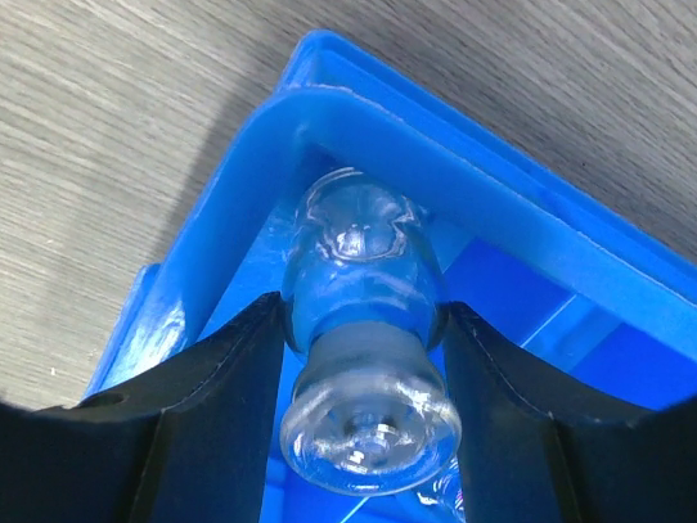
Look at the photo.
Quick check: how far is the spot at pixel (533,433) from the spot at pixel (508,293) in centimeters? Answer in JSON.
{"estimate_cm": 8.8}
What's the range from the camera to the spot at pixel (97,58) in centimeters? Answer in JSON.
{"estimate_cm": 15.0}
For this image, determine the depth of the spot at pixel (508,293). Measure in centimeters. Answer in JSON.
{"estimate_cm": 14.8}
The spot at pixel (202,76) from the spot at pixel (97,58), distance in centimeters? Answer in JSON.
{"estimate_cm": 3.0}
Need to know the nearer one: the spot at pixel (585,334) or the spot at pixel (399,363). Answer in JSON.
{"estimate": "spot at pixel (399,363)"}
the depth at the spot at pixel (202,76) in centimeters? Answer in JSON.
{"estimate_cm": 15.4}
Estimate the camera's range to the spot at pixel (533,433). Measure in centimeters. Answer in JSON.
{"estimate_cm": 6.4}
